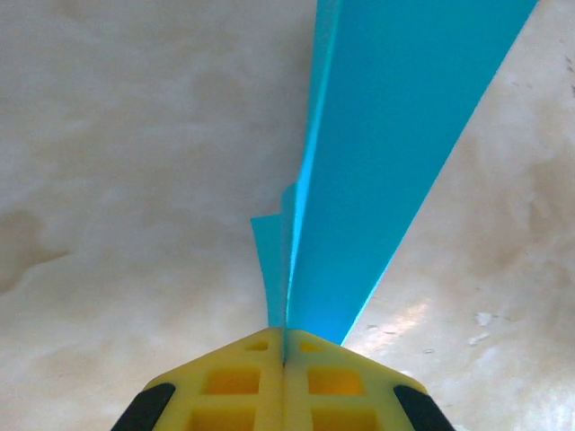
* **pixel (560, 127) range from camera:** 17.3 cm.
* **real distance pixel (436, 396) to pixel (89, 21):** 22.5 cm.
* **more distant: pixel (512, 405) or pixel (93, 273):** Pixel (512, 405).
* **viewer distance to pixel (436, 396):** 16.4 cm.
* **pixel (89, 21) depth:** 14.3 cm.
